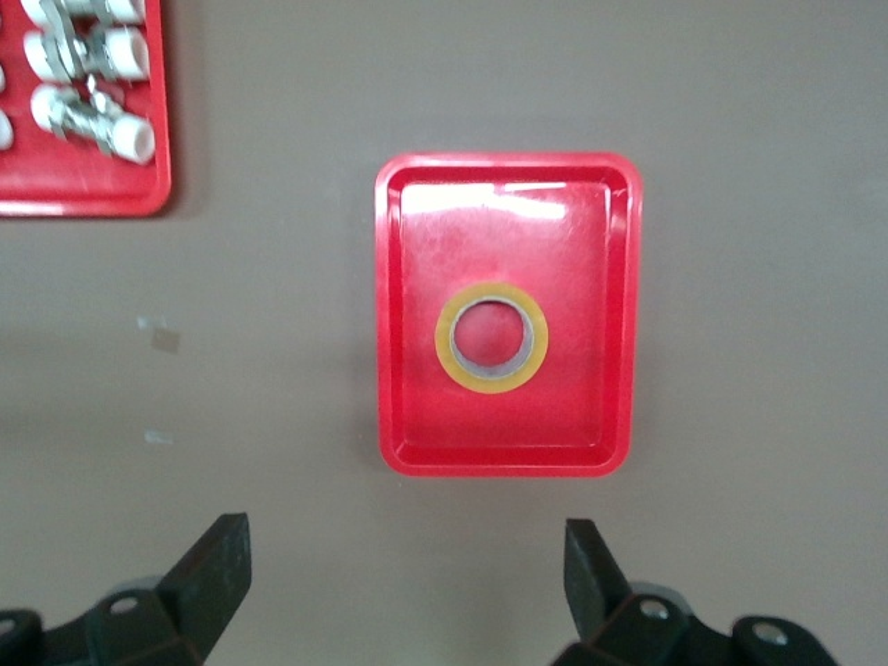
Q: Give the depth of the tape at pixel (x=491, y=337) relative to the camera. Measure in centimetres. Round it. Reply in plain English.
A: Relative to the camera, the tape at pixel (x=491, y=337) sits at a depth of 58 centimetres.
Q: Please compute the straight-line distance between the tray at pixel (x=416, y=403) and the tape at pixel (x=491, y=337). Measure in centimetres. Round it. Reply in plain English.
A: The 3D distance between the tray at pixel (x=416, y=403) and the tape at pixel (x=491, y=337) comes to 11 centimetres.
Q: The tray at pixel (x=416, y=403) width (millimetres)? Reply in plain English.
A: The tray at pixel (x=416, y=403) has a width of 264 millimetres.
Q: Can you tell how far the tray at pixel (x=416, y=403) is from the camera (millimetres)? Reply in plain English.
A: From the lens, the tray at pixel (x=416, y=403) is about 589 millimetres away.
